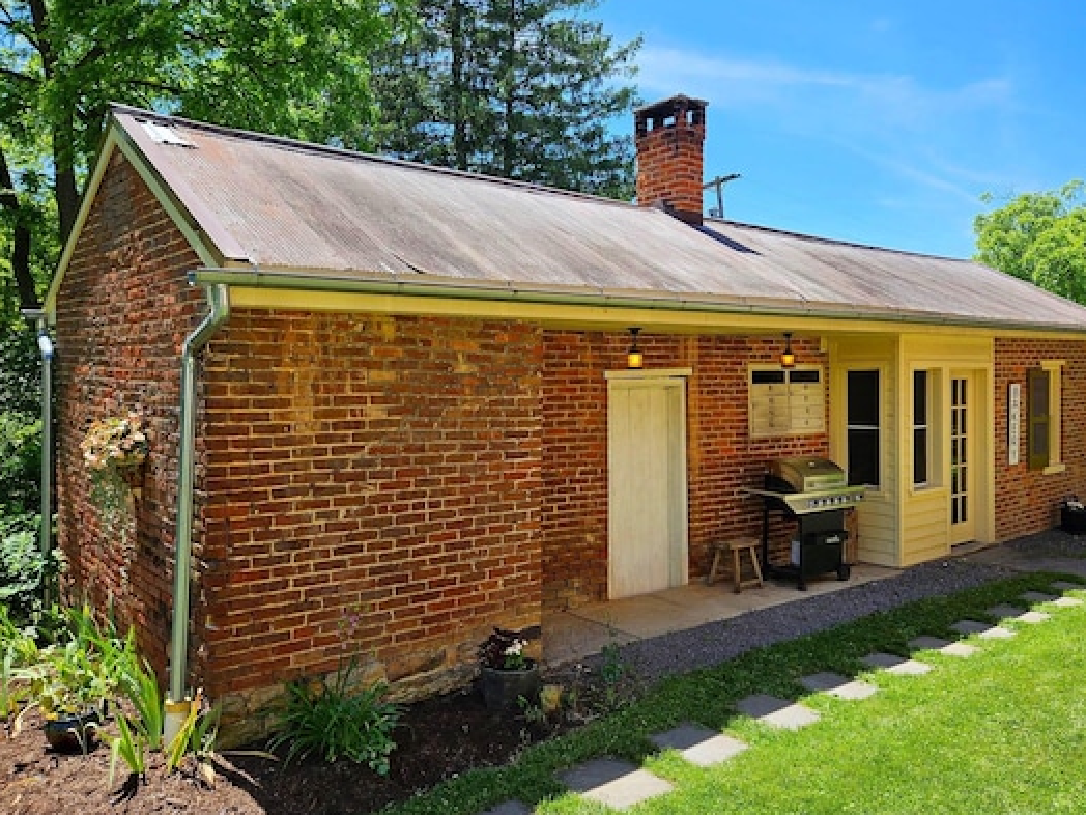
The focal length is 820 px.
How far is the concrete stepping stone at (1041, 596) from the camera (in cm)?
762.1
